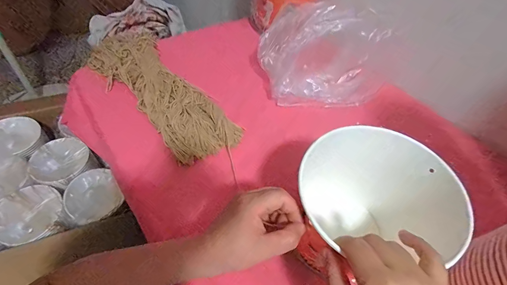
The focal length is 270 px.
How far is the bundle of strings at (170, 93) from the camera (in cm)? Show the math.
Opposite edges: (106, 38), (216, 154)
True size ≈ 30.8 cm
Size in the image = √((216 - 106)² + (154 - 38)²) = 160 px
Distance from the camera = focal length × true size / size in the image = 270 × 30.8 / 160 = 52.0 cm
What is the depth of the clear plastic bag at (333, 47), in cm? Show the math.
Opposite edges: (257, 52), (392, 52)
True size ≈ 25.9 cm
Size in the image = 392 - 257 = 135 px
Distance from the camera = focal length × true size / size in the image = 270 × 25.9 / 135 = 51.8 cm
